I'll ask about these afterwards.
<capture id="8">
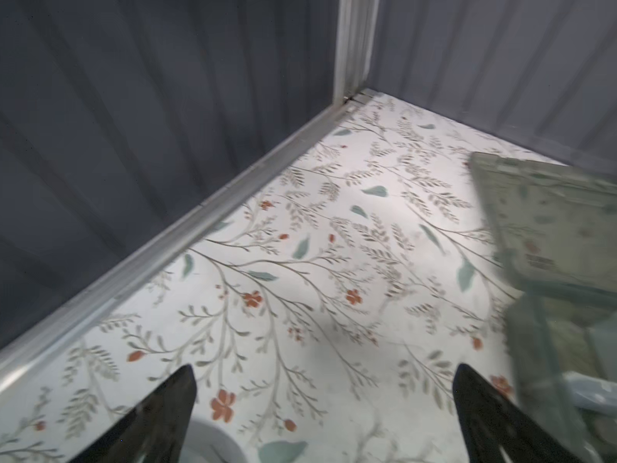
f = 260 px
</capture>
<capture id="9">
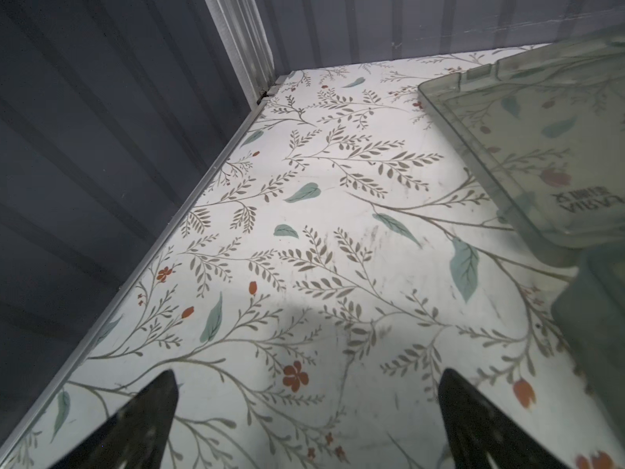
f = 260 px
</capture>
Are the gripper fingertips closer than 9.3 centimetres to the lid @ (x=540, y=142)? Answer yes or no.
no
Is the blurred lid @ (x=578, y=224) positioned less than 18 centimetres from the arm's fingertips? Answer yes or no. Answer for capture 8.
no
